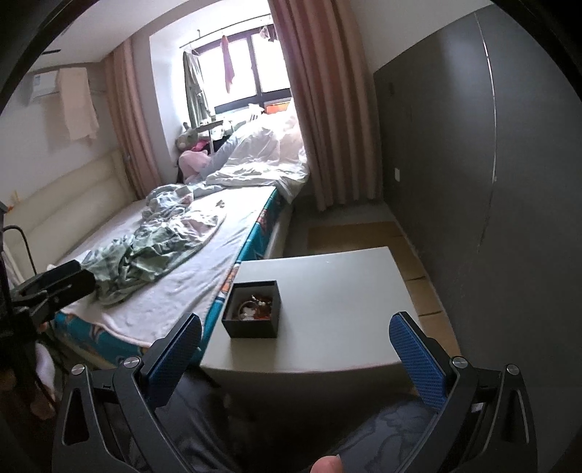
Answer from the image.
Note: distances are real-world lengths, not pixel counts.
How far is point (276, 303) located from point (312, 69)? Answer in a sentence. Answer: The distance is about 168 centimetres.
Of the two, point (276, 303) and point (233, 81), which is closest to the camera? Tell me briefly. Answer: Point (276, 303), it seems.
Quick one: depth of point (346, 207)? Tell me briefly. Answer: 190 centimetres.
